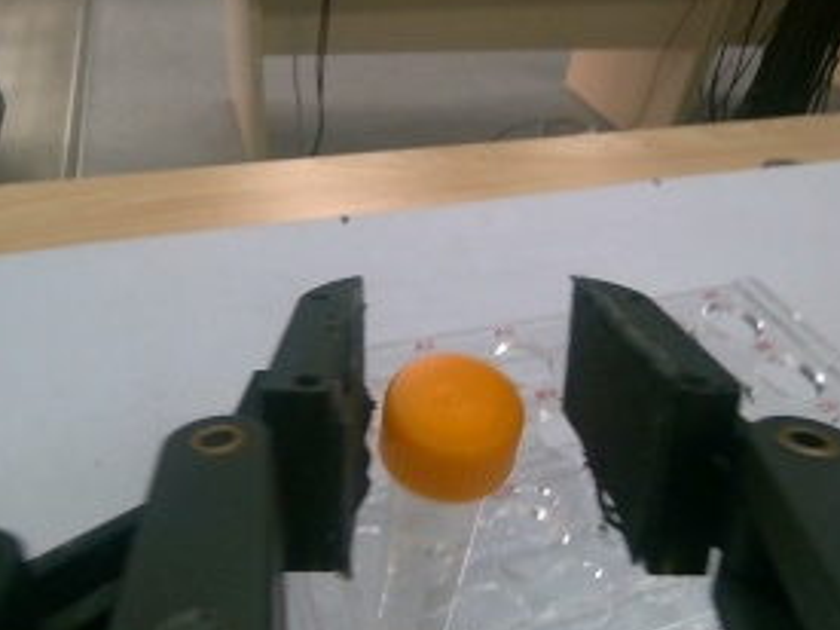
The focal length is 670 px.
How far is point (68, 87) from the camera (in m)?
2.002
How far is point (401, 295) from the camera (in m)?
0.306
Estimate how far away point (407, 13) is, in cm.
143.5
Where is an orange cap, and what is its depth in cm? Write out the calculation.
Position in the image: (450, 408)
Edge pixels: (437, 496), (465, 355)
Size in pixels = sqrt((465 - 437)^2 + (496 - 355)^2) = 144 px
Physical size ≈ 2.2 cm
Distance = focal length * physical size / size in pixels = 670 * 2.2 / 144 = 10.2 cm
